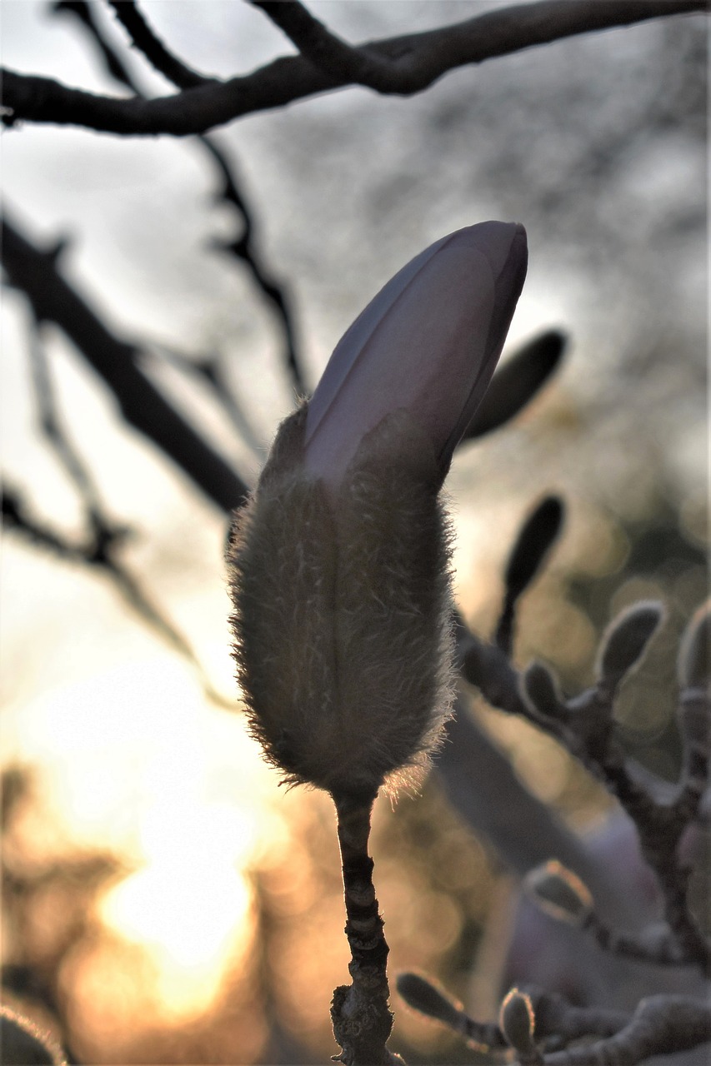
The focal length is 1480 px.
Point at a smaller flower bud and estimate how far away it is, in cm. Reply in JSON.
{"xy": [627, 642], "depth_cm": 19.6}
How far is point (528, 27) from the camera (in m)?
0.164
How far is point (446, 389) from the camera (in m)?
0.143
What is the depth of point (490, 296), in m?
0.146
